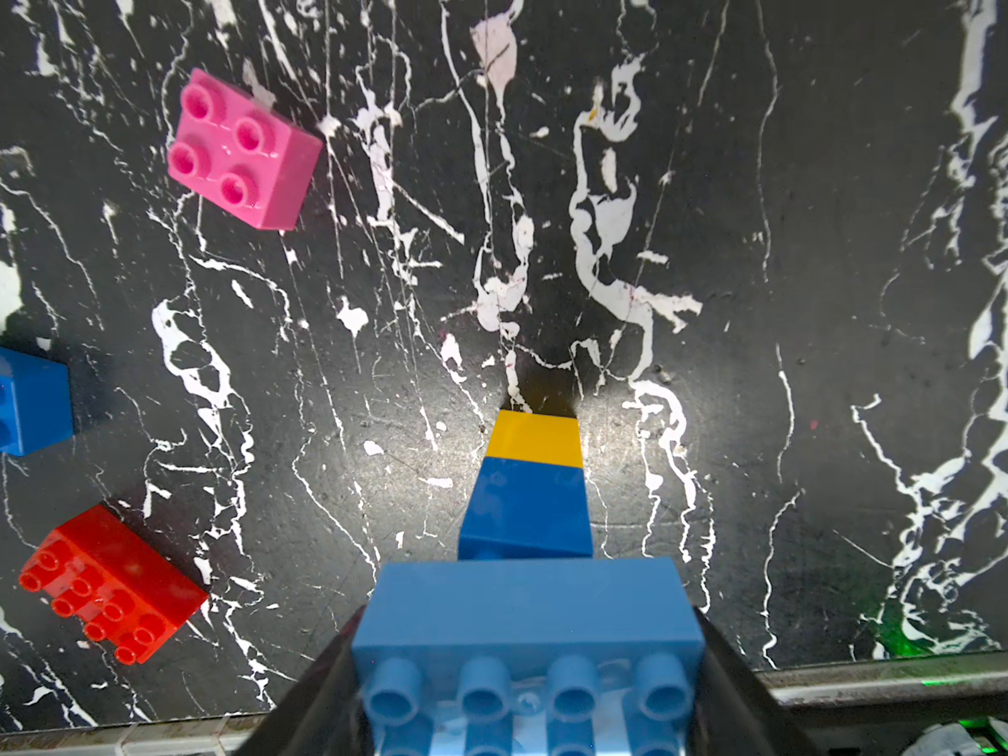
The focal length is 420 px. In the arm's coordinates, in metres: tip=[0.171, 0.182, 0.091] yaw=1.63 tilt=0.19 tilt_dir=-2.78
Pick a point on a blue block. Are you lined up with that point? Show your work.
Blue block: pixel (529, 515)
Spot straight below the gripper: (538, 624)
Offset right in the picture ~ -0.004 m
Offset up in the picture ~ 0.011 m
Picture right, in the arm's axes = (cos(yaw), sin(yaw)) = (cos(1.63), sin(1.63)) = (-0.059, 0.998)
Picture up, in the arm's axes = (-sin(yaw), cos(yaw)) = (-0.998, -0.059)
Move = offset right * picture right + offset up * picture up = -0.004 * (-0.059, 0.998) + 0.011 * (-0.998, -0.059) = (-0.011, -0.005) m
Target = tip + move = (0.171, 0.182) + (-0.011, -0.005) = (0.160, 0.177) m
Length of the move = sqrt((-0.011)**2 + (-0.005)**2) = 0.012 m
Lined up (within 0.02 m)? 0.012 < 0.02, so yes
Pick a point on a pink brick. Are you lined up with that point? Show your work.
Pink brick: pixel (244, 159)
Spot straight below the gripper: (538, 624)
Offset right in the picture ~ -0.097 m
Offset up in the picture ~ 0.101 m
Picture right, in the arm's axes = (cos(yaw), sin(yaw)) = (cos(1.63), sin(1.63)) = (-0.059, 0.998)
Picture up, in the arm's axes = (-sin(yaw), cos(yaw)) = (-0.998, -0.059)
Move = offset right * picture right + offset up * picture up = -0.097 * (-0.059, 0.998) + 0.101 * (-0.998, -0.059) = (-0.095, -0.103) m
Target = tip + move = (0.171, 0.182) + (-0.095, -0.103) = (0.076, 0.079) m
Length of the move = sqrt((-0.095)**2 + (-0.103)**2) = 0.140 m
Lined up (within 0.02 m)? 0.140 >= 0.02, so no
